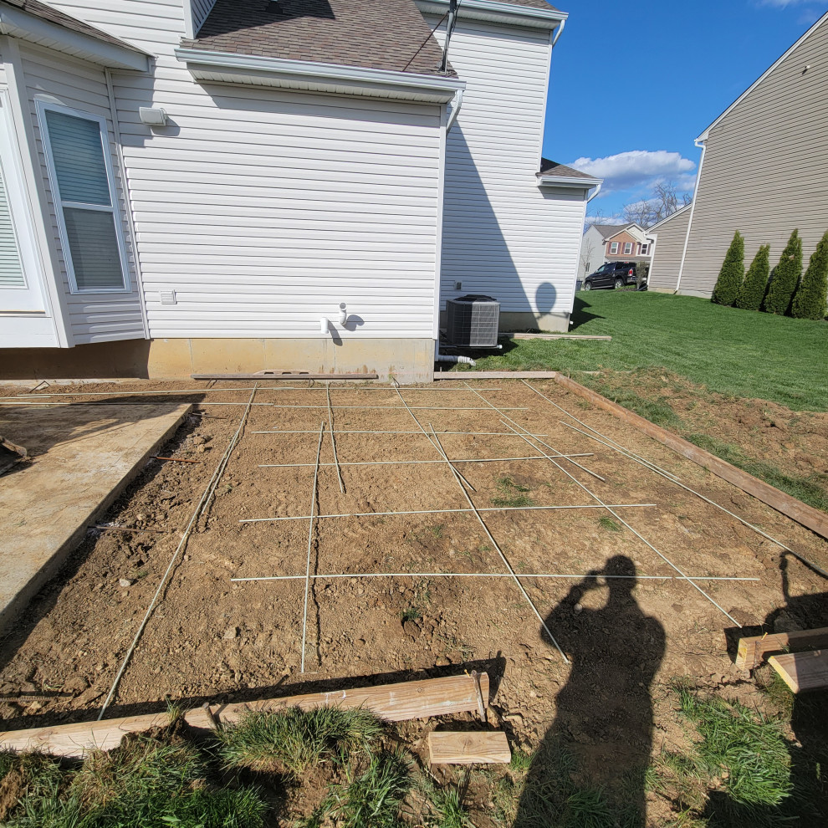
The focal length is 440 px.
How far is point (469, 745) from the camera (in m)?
1.739
